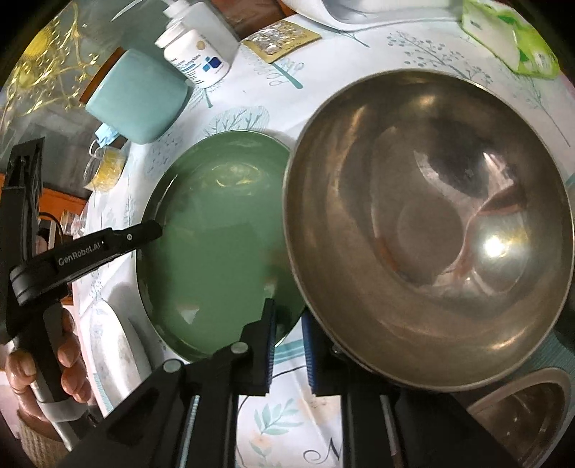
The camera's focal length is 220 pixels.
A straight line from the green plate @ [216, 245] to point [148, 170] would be 6.6 in long.
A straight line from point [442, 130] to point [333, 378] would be 5.7 in long.
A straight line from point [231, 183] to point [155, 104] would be 6.9 in long.
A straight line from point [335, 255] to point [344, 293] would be 0.8 in long.
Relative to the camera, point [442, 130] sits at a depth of 3.7 in.
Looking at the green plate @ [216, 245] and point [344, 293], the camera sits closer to point [344, 293].
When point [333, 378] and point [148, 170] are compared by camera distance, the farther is point [148, 170].
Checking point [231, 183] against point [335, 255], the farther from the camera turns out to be point [231, 183].
